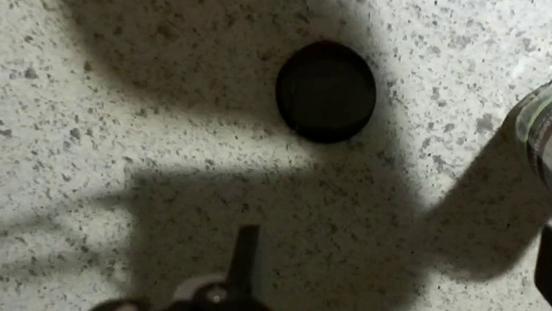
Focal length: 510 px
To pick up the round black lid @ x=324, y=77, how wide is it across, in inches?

3.1 inches or so.

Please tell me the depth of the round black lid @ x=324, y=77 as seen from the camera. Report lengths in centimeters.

39.6 centimeters, roughly.

